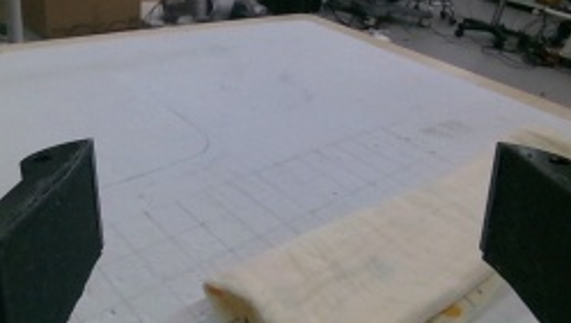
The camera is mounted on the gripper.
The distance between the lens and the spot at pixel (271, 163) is 12.9 in.
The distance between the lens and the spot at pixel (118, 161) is 11.7 in.
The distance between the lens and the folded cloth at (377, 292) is 8.6 in.
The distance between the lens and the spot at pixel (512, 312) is 9.7 in.
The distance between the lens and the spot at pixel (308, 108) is 16.3 in.
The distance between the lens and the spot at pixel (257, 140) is 13.8 in.
